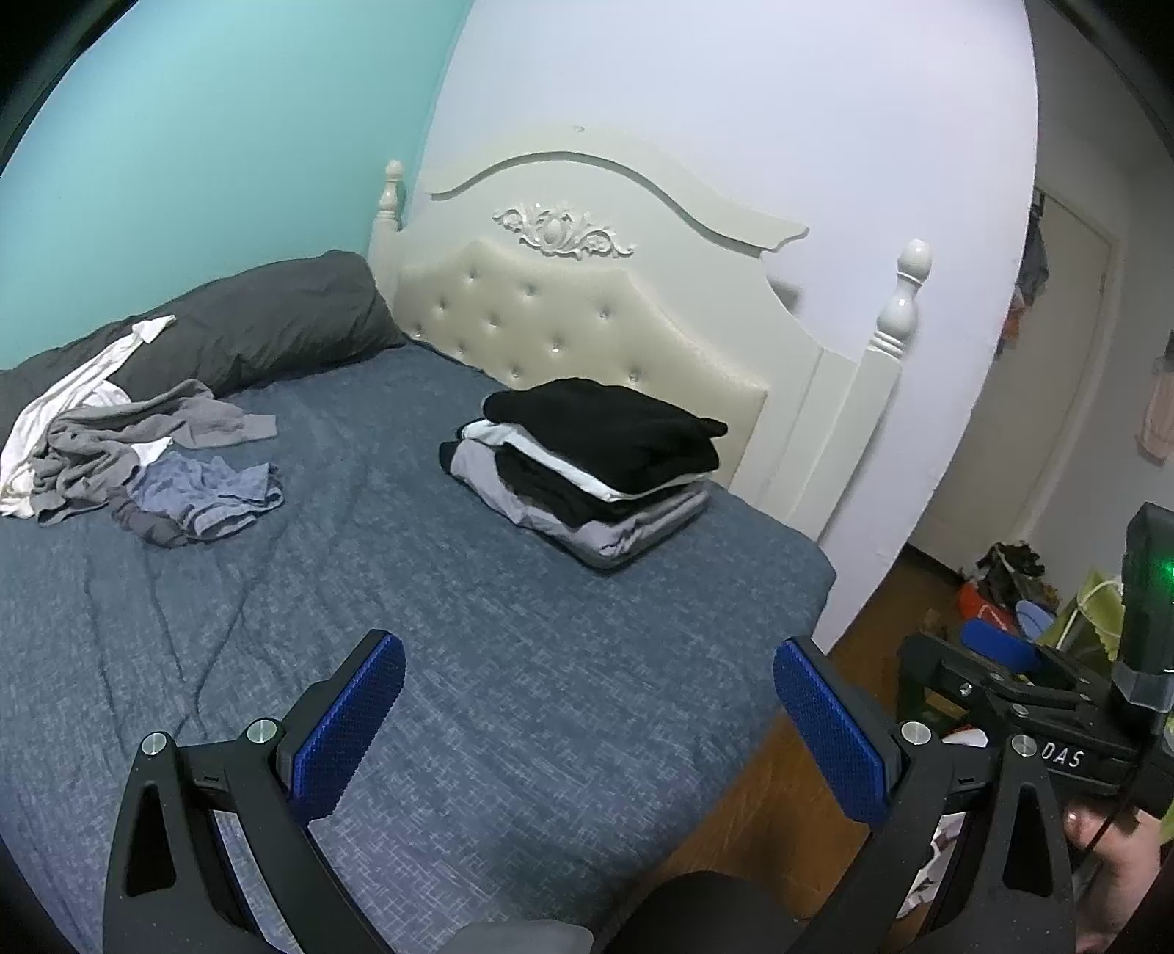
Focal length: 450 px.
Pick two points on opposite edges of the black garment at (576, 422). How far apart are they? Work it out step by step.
Real span ≈ 34.1 cm
Opposite edges: (497, 393), (710, 471)
Span in the image = sqrt((710 - 497)^2 + (471 - 393)^2) = 227 px
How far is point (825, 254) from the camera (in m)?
0.662
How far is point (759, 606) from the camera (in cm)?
58.6
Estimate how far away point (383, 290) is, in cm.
122.6
